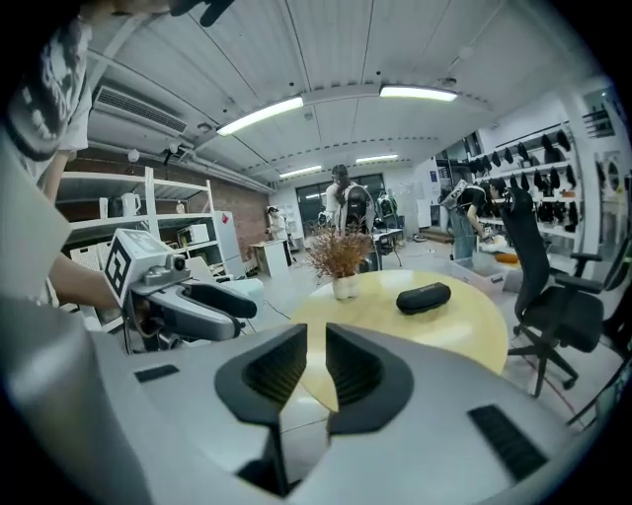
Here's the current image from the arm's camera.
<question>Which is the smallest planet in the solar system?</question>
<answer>Mercury</answer>
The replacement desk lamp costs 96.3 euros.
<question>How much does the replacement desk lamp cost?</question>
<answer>The replacement desk lamp costs 96.3 euros.</answer>
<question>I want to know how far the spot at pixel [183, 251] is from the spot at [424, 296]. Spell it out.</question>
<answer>two hundred twenty-four centimetres</answer>
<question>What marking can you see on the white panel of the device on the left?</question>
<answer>It has a black-and-white square marker pattern on it.</answer>
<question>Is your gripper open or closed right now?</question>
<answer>Your question is about my gripper, and it is open, with a gap between its two black fingers.</answer>
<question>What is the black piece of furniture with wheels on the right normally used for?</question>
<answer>Sitting on</answer>
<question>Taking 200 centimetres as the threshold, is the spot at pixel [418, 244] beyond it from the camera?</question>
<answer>yes</answer>
